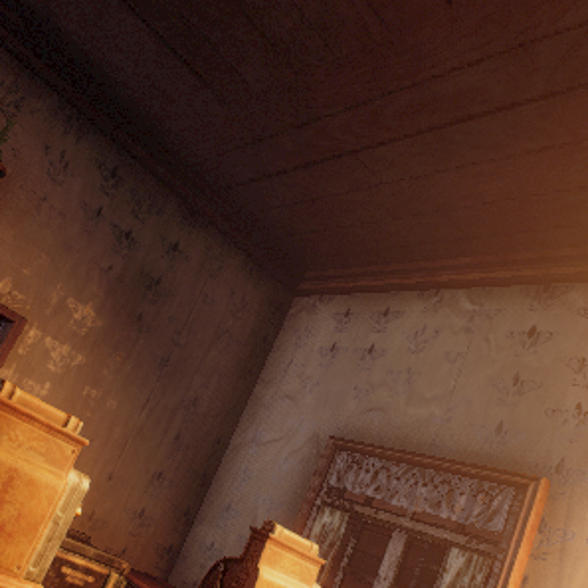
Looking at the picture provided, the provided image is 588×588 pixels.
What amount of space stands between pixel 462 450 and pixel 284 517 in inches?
55.5

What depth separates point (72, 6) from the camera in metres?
3.97

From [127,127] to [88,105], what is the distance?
0.34 m

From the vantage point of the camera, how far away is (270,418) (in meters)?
5.24

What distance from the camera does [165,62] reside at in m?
4.10

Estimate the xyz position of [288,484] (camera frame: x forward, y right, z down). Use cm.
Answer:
(469, -6, 146)

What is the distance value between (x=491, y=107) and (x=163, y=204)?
2.57 meters

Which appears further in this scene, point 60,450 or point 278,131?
point 278,131

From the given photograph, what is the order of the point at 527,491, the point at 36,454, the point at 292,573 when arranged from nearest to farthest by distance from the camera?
the point at 36,454
the point at 292,573
the point at 527,491

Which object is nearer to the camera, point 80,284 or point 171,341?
point 80,284

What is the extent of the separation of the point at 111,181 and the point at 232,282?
4.40 ft

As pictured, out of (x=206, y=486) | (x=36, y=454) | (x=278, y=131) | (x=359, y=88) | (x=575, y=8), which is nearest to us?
(x=36, y=454)

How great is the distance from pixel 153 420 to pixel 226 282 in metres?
1.35

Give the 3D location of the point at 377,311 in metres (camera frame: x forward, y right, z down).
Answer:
(5.16, 0.62, 0.18)

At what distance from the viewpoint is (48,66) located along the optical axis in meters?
4.39

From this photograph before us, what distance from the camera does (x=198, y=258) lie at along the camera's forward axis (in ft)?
17.3

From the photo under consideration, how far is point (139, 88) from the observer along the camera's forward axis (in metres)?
4.44

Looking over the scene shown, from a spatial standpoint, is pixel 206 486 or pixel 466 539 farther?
pixel 206 486

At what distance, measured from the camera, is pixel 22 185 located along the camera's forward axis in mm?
4283

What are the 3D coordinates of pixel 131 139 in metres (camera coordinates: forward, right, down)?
(4.77, -1.24, -1.12)

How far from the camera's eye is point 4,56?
14.0 feet

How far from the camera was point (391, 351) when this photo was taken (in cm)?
481

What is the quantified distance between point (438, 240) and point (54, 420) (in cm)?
350
